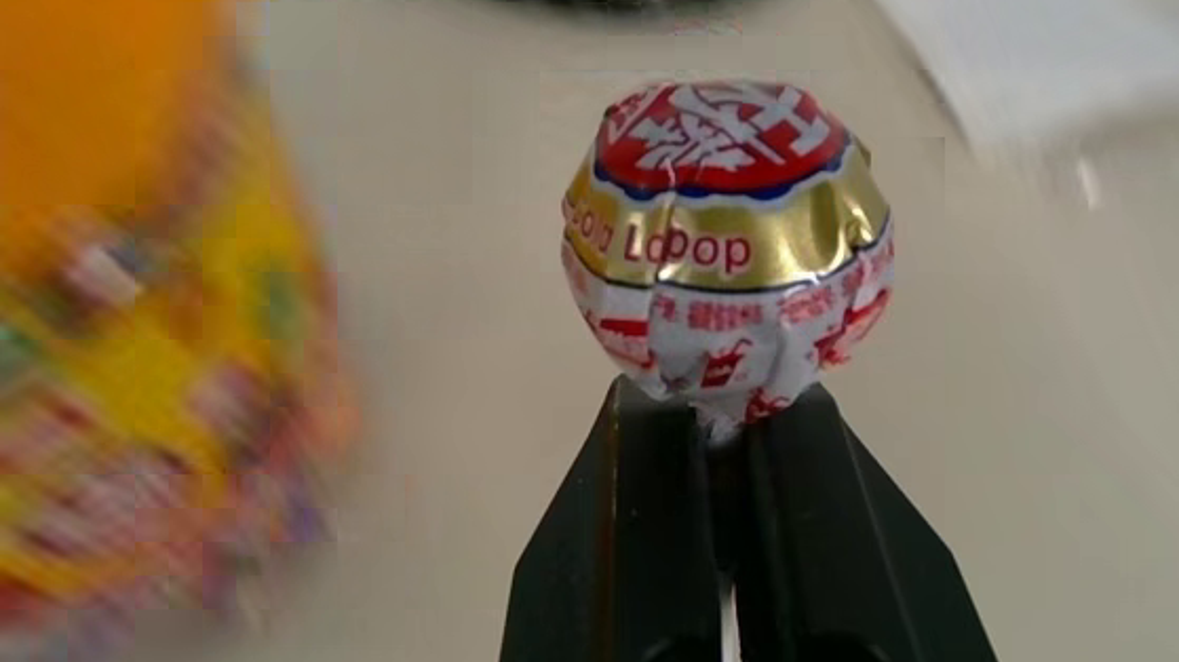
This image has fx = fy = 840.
Set the gripper width for the pinkish-white lollipop: how wide is it? (Unit: inches) No need to be exact.
Answer: Roughly 1 in.
Find the distance between the pinkish-white lollipop and the camera. (Unit: inches) No need to be exact.
Answer: Around 3 in.
